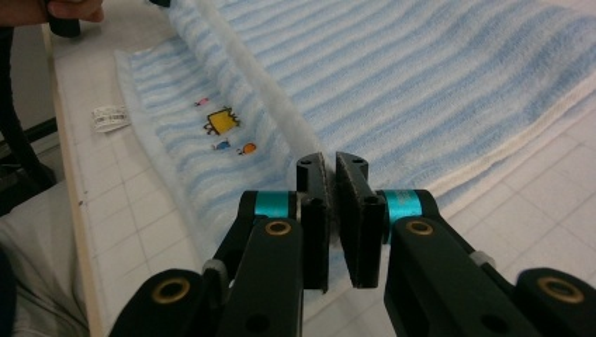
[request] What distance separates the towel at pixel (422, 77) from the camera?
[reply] Close to 19.6 cm.
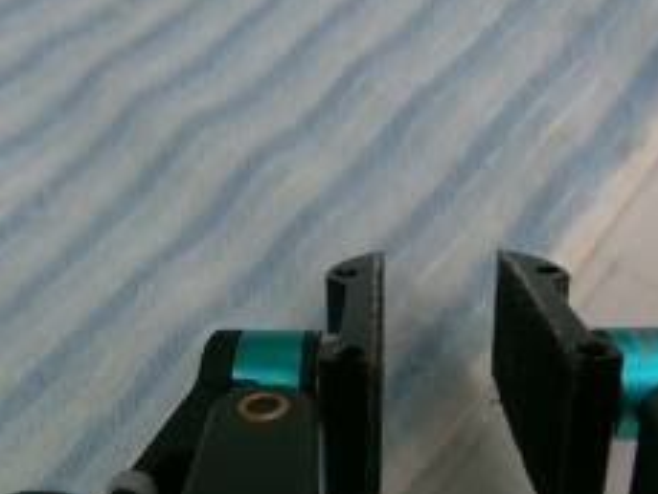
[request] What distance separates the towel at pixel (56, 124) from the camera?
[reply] Close to 16.3 cm.
